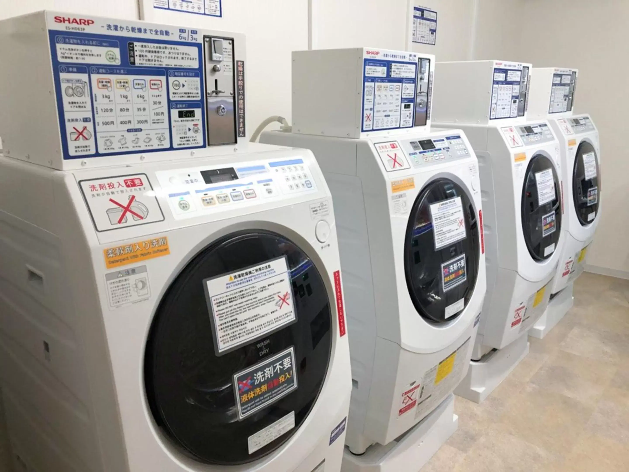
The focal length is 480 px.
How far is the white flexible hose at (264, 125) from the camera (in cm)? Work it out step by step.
Endpoints: (249, 139), (291, 127)
Actual size: about 18.8 cm
Apparent size = sqrt((291 - 249)^2 + (139 - 127)^2) = 44 px
Distance from the camera = focal length * actual size / apparent size = 480 * 18.8 / 44 = 205.1 cm
